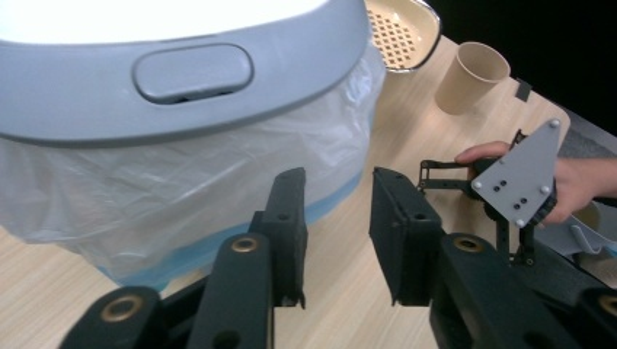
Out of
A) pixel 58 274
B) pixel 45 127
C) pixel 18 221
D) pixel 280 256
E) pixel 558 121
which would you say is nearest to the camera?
pixel 280 256

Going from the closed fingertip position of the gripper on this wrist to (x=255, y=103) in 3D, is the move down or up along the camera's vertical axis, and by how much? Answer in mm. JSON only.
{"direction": "up", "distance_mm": 34}

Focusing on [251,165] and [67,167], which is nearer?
[67,167]

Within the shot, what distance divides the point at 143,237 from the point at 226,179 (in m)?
0.046

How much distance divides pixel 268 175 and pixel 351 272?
233 mm

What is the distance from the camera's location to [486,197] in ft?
0.913

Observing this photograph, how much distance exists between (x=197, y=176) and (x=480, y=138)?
44.8cm

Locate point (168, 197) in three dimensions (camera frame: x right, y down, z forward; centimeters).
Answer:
(-5.6, 0.9, 12.5)

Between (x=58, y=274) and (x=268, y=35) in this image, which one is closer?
(x=268, y=35)

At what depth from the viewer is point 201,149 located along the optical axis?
0.394 feet

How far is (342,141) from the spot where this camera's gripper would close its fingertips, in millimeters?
46

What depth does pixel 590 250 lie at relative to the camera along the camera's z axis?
2.455 ft

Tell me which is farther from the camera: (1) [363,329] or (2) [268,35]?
(1) [363,329]

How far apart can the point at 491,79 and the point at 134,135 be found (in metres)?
0.470

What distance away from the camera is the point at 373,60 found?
156 mm

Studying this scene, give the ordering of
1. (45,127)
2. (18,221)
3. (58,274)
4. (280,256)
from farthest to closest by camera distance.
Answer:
(58,274) → (18,221) → (45,127) → (280,256)

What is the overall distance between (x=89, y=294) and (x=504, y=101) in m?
0.605

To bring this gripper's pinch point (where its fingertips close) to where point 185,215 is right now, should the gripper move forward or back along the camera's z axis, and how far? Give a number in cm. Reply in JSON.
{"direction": "forward", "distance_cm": 2.5}

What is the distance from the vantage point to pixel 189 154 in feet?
0.391

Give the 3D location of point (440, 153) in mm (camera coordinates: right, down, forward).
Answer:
(182, -30, 435)

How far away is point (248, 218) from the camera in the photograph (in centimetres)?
16.1

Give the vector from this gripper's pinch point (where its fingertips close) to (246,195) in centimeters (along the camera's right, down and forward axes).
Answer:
(-3.8, 0.2, 3.4)

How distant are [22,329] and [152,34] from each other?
30.7 centimetres

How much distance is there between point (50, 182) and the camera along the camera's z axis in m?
0.111

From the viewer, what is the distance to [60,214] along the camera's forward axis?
0.391 feet

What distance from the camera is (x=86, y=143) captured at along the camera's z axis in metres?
0.102

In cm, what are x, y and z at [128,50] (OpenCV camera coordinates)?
(-6.6, -4.6, 11.5)
